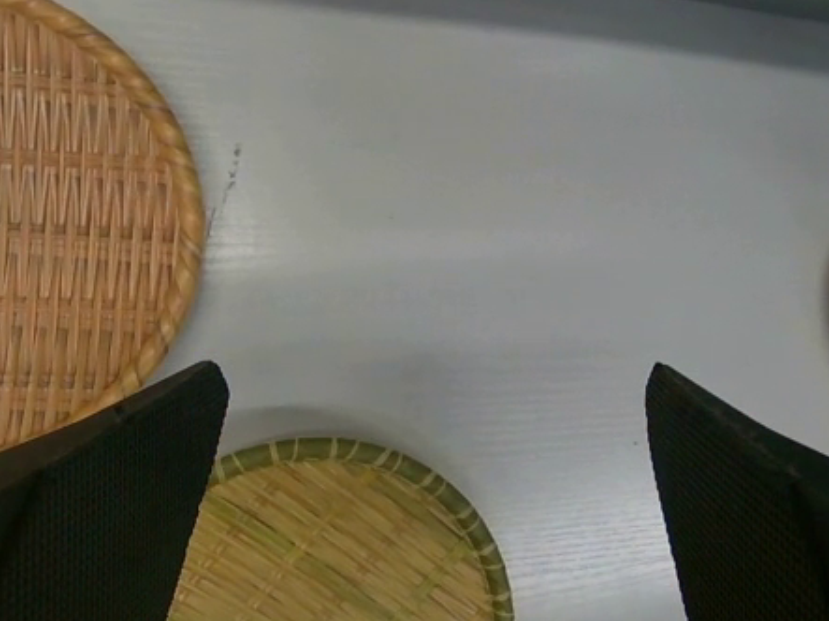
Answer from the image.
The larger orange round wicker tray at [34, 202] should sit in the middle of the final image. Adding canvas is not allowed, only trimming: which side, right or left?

right

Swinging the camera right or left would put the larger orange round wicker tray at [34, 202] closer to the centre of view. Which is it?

left

